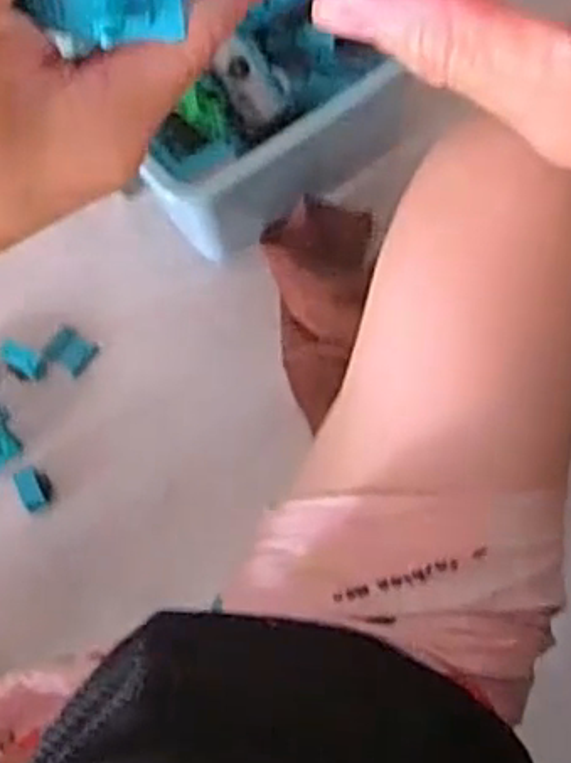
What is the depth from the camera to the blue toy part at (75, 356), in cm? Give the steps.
Edges: (50, 338), (90, 366)
True size parallel to the image plane ~ 4.3 cm
Size in the image = sqrt((90 - 50)**2 + (366 - 338)**2) = 49 px
Focal length ~ 1000 px
Distance = focal length * true size / size in the image = 1000 * 4.3 / 49 = 87.8 cm
